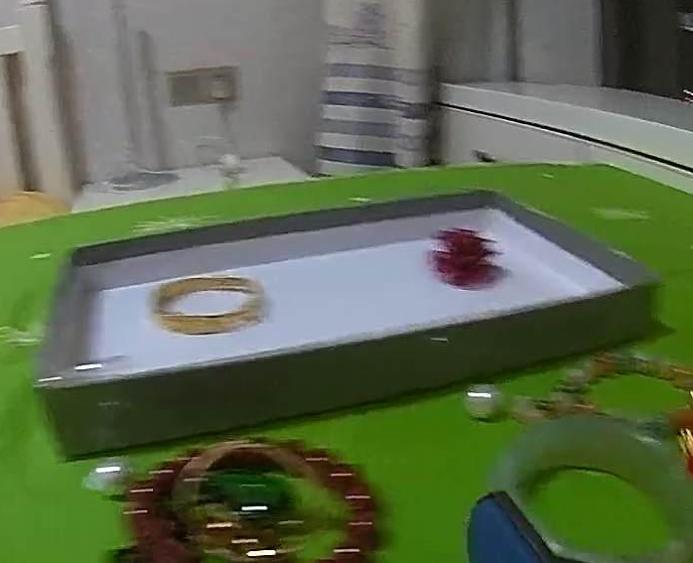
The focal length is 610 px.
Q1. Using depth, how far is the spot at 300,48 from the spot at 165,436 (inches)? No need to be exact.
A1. 57

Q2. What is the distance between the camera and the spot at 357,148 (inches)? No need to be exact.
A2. 50

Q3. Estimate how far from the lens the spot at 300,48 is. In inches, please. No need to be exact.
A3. 59

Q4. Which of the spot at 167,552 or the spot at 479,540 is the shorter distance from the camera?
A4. spot at 479,540

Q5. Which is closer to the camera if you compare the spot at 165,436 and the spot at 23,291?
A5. spot at 165,436

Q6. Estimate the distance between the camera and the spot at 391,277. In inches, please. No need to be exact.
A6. 14

